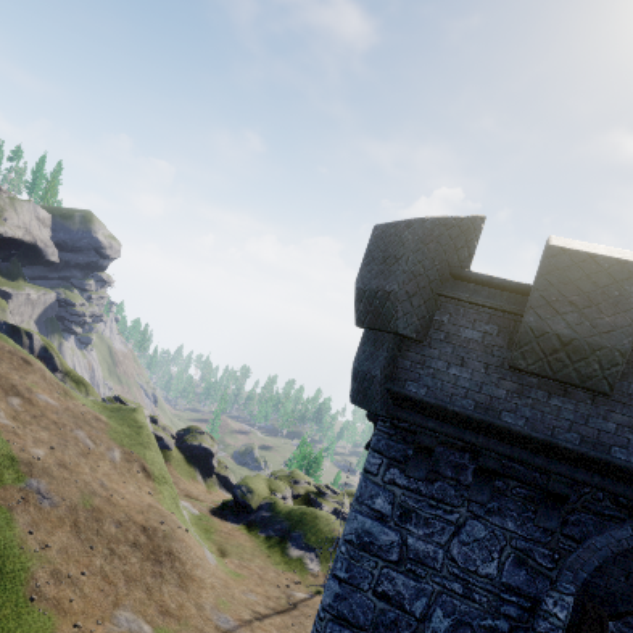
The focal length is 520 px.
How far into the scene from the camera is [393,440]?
340 inches

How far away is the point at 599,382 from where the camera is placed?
7159mm

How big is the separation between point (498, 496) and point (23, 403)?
37499 millimetres

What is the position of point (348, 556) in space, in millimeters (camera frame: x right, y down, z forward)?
(549, 4126, 8581)

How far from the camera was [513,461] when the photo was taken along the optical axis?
26.4ft

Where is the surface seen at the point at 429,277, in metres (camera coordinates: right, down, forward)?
(1.76, -0.57, 8.20)

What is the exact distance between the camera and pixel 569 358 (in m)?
7.25

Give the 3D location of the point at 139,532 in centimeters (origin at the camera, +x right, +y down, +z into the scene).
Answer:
(-1021, 1252, 2862)

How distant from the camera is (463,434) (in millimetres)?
7942

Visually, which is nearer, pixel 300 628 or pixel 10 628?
pixel 10 628

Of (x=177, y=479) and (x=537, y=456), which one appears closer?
(x=537, y=456)

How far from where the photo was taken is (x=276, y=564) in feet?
119

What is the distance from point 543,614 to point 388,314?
4970 mm

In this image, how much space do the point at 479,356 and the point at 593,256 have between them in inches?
81.2

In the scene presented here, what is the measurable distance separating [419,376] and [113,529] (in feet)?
86.0

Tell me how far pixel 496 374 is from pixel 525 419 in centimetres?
77

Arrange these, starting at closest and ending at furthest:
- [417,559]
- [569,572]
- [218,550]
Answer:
[569,572], [417,559], [218,550]

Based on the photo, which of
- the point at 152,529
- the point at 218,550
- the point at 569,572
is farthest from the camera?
the point at 218,550

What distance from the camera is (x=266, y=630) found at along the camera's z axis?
26087 millimetres

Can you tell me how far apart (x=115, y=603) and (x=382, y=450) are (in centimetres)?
2164

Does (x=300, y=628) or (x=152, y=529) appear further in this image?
(x=152, y=529)

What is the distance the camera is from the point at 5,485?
89.7 ft

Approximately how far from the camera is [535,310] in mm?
7374
